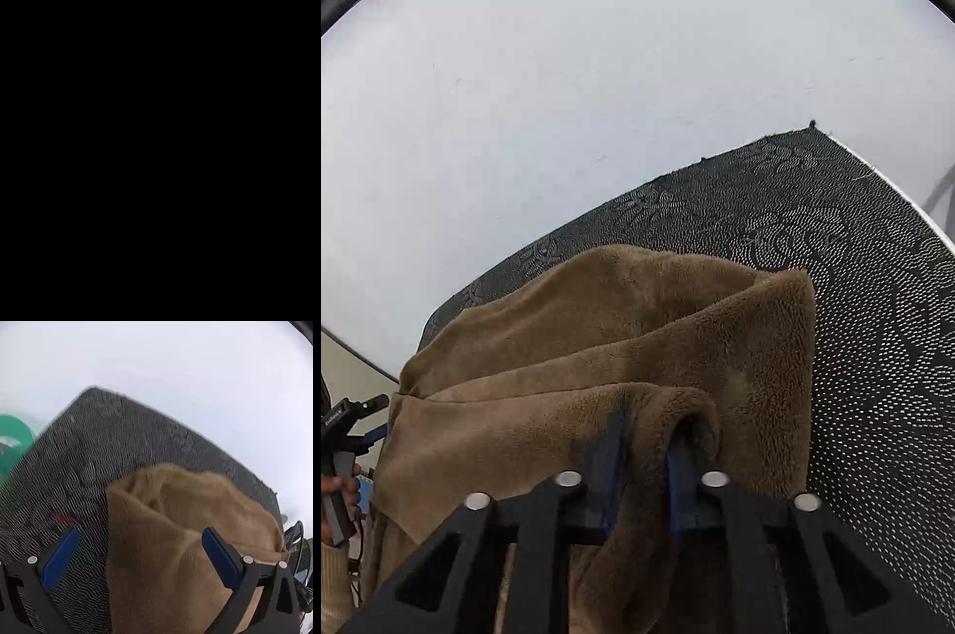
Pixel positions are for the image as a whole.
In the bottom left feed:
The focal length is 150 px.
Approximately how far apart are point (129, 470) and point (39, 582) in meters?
0.167

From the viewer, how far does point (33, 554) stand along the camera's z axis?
8.7 centimetres

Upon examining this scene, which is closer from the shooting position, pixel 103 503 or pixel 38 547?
pixel 38 547

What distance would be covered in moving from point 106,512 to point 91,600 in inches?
3.84

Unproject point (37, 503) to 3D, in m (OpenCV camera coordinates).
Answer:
(-0.122, 0.026, 0.114)

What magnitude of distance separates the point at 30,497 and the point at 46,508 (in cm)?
2.4

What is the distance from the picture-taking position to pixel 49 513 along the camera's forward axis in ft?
0.384

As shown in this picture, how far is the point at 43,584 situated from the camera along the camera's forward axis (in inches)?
1.55

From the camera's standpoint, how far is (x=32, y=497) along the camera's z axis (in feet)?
0.372

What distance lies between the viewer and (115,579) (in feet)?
0.366

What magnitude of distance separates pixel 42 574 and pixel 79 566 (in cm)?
7.6

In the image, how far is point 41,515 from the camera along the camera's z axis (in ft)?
0.363

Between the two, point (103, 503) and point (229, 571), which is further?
point (103, 503)

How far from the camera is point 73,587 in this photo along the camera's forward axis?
0.091 metres

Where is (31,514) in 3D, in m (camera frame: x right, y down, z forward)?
(-0.125, 0.037, 0.105)

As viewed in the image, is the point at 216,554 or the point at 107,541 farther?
the point at 107,541

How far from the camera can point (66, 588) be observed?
87mm
